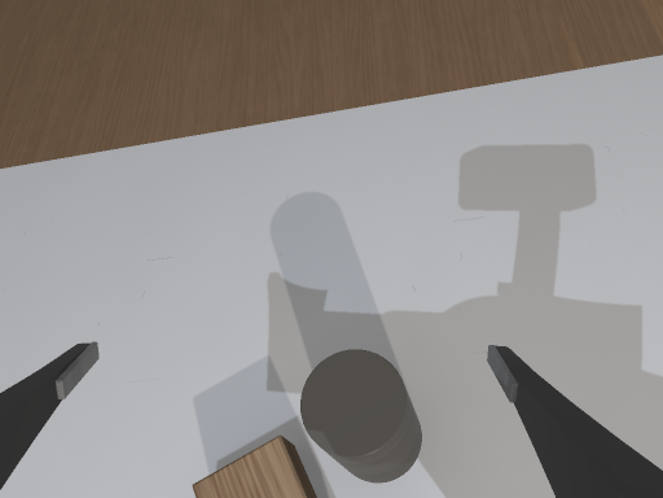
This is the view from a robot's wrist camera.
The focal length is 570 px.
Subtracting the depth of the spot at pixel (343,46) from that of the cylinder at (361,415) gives -127.7 cm.
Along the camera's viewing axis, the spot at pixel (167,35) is 166.3 cm out.
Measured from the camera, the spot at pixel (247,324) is 28.0 cm away.
